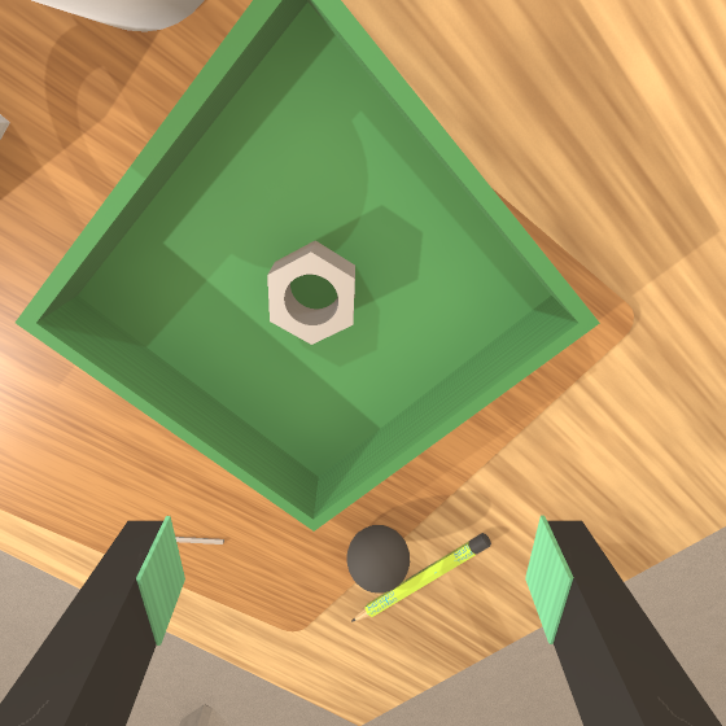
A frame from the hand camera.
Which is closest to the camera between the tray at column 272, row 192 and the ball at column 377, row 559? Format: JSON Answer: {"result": "tray"}
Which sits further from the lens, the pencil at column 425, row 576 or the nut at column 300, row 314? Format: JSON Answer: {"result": "pencil"}
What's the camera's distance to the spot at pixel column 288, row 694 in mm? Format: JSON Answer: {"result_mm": 2081}
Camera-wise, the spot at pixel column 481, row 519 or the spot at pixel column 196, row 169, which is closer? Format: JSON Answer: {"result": "spot at pixel column 196, row 169"}
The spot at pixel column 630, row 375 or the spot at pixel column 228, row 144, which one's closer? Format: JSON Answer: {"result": "spot at pixel column 228, row 144"}
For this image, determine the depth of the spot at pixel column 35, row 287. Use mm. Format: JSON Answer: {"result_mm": 237}
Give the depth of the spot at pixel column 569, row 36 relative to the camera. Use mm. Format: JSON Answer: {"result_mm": 190}
